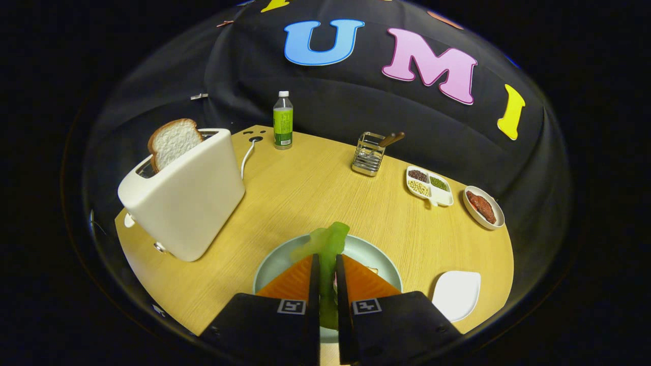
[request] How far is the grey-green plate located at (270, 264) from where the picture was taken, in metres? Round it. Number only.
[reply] 0.20
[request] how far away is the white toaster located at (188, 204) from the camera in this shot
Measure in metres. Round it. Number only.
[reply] 0.17
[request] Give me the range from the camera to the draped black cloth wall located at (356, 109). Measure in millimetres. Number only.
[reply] 557
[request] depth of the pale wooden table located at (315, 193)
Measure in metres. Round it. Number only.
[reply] 0.38
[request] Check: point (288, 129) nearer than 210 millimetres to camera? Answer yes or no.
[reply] No.
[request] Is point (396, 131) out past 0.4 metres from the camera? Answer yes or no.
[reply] Yes.
